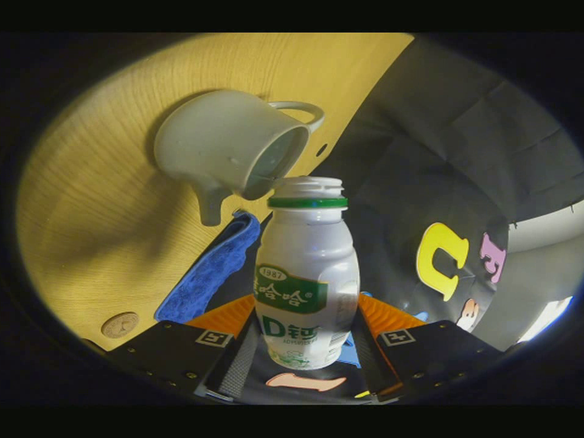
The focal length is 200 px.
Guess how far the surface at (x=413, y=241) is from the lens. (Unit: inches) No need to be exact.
23 in
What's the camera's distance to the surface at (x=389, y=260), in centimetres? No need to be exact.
54 cm
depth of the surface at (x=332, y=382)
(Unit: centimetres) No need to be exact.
36 cm
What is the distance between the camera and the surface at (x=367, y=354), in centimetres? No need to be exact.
7 cm
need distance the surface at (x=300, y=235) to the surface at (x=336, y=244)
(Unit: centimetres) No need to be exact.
2 cm
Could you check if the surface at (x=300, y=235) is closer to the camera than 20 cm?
yes
